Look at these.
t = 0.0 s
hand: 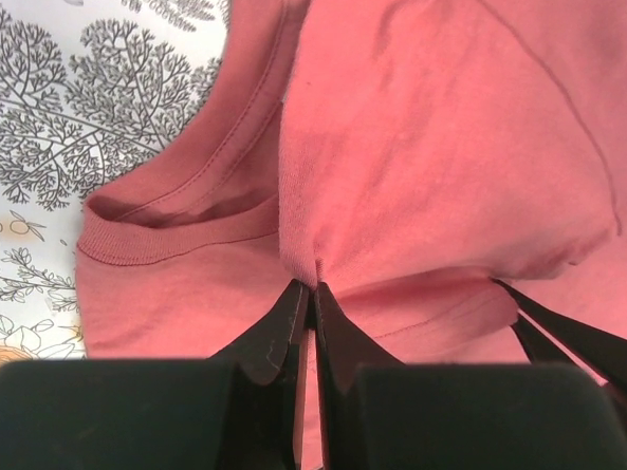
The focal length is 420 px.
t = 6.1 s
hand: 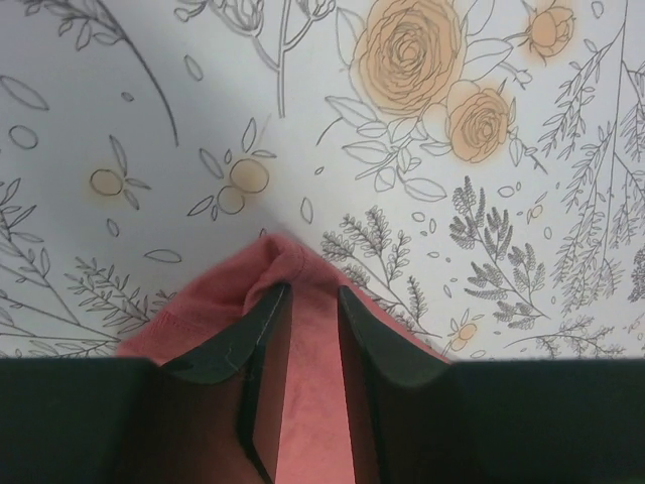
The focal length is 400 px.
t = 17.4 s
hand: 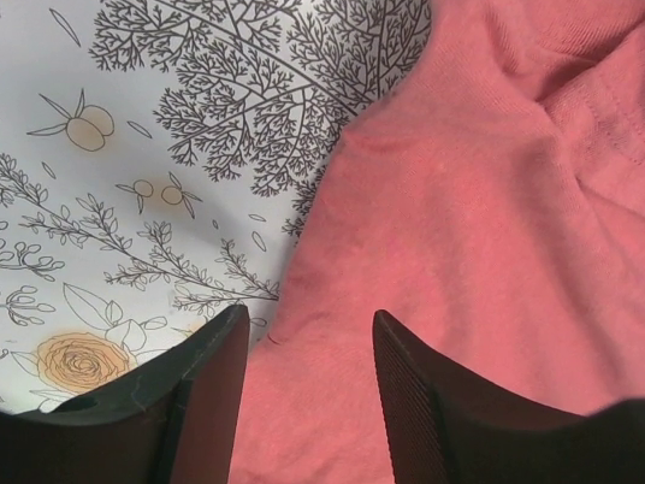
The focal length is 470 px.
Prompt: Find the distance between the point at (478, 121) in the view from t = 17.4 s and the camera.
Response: Around 0.136 metres

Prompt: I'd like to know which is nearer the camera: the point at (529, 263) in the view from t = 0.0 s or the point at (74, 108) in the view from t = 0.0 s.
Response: The point at (74, 108) in the view from t = 0.0 s

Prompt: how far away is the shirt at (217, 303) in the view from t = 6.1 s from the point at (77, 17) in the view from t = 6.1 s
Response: Around 0.093 metres

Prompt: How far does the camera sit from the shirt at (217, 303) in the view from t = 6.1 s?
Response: Around 0.144 metres

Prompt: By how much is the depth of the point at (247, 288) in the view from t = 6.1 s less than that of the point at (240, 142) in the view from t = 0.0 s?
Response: 0.026 metres

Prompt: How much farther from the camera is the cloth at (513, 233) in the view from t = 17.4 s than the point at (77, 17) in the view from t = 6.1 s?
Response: 0.073 metres

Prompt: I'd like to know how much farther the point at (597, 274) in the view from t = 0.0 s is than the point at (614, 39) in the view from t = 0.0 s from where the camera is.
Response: Around 0.119 metres

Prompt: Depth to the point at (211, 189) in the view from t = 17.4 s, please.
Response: Around 0.152 metres

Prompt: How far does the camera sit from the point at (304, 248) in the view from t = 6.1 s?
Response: Around 0.147 metres

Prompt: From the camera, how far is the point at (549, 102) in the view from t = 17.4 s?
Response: Around 0.136 metres

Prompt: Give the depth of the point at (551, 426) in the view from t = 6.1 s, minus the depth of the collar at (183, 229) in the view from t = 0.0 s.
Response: -0.156 metres

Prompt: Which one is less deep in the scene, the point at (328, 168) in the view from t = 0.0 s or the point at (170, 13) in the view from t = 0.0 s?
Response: The point at (170, 13) in the view from t = 0.0 s

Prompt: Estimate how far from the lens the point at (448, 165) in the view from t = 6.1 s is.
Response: Around 0.151 metres

